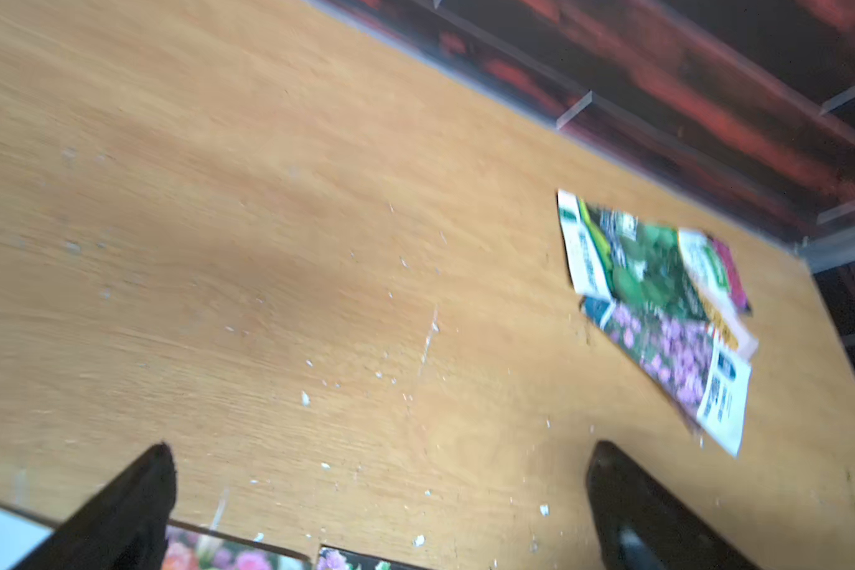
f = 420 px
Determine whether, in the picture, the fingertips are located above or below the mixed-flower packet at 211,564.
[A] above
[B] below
A
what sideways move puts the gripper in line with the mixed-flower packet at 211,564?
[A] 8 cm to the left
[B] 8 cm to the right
A
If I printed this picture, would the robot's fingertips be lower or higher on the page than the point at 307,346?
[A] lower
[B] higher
A
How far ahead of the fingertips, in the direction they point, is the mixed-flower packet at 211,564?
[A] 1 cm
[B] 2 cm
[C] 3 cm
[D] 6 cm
D
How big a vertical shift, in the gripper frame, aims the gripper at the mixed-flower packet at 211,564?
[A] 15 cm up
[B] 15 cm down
B
